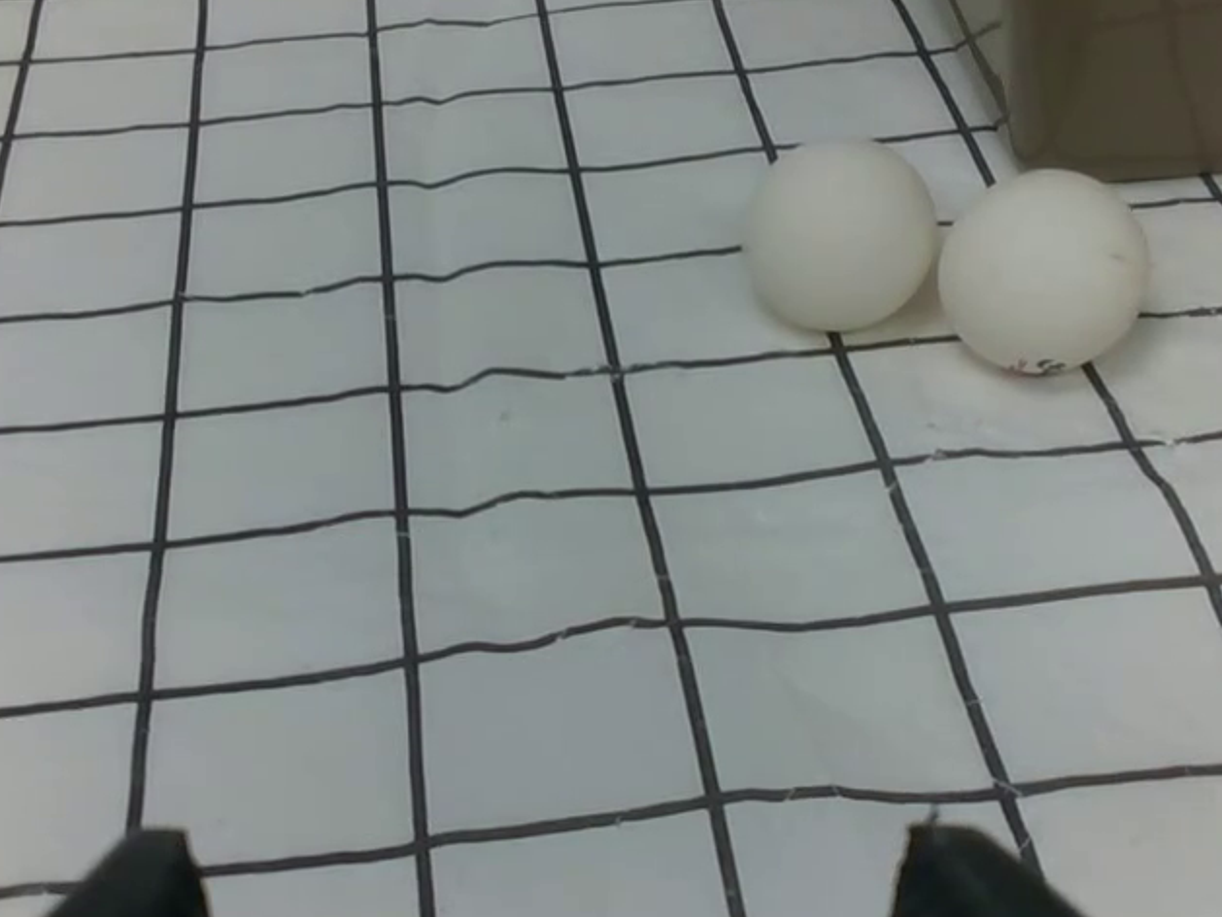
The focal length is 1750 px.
[request] What width must the gripper clear to close on the plain ball seen at [842, 241]? Reply in plain English.
[reply] The width across the plain ball seen at [842, 241] works out to 40 millimetres.
[request] Tell me the distance from the viewpoint to the plain ball seen at [842, 241]. Reply in plain English.
[reply] The estimated depth of the plain ball seen at [842, 241] from the camera is 361 millimetres.
